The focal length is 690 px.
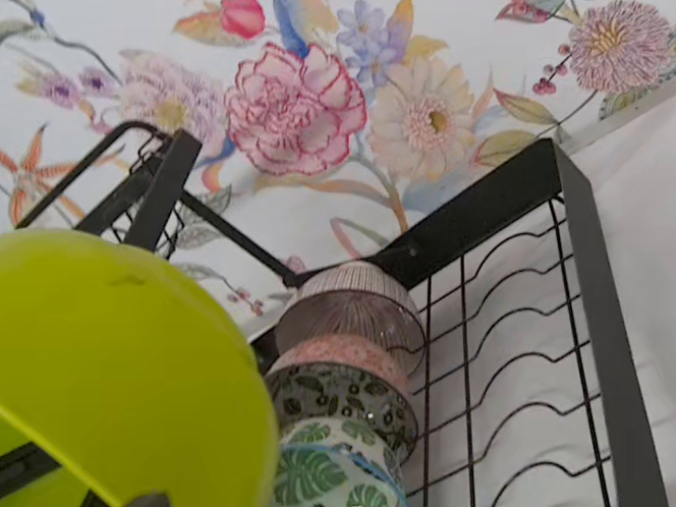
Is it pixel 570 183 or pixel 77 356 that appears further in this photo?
pixel 570 183

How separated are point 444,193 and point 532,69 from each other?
0.554 feet

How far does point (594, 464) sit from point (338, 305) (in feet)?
0.683

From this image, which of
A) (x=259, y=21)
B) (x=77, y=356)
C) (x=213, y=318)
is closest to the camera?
(x=77, y=356)

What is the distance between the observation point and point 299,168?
0.721 meters

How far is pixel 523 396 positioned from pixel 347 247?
37.9 cm

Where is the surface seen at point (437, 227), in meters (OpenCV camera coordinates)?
(0.082, -0.020, 0.550)

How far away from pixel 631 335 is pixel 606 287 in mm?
41

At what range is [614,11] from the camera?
1.690 ft

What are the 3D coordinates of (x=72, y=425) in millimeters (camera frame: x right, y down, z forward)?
(-48, 29, 154)

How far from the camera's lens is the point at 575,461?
1.259ft

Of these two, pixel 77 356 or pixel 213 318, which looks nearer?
pixel 77 356

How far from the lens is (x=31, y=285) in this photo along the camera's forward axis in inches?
6.60

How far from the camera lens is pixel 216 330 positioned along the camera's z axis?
0.615 feet

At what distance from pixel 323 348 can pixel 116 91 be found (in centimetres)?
35.9

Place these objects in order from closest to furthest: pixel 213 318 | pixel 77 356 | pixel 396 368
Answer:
pixel 77 356
pixel 213 318
pixel 396 368

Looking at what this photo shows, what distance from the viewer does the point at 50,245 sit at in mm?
179

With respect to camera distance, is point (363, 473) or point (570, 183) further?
point (363, 473)

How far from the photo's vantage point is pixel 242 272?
86.0 centimetres

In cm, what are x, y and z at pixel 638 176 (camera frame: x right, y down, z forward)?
(22.7, -5.3, 48.0)

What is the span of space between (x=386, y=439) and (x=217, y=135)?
1.186ft

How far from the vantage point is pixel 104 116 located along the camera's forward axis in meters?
0.728

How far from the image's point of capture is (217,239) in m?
0.826
